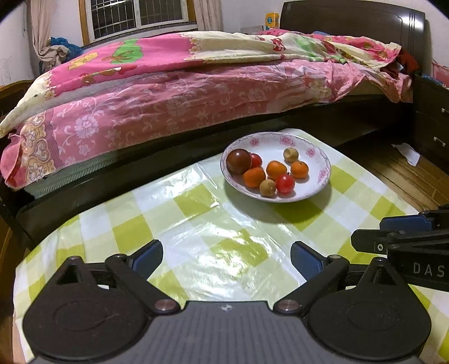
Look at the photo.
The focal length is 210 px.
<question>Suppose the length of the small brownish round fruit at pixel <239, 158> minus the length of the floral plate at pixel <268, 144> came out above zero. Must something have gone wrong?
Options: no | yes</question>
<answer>yes</answer>
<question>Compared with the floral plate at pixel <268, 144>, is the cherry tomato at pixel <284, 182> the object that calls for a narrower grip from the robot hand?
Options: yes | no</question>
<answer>yes</answer>
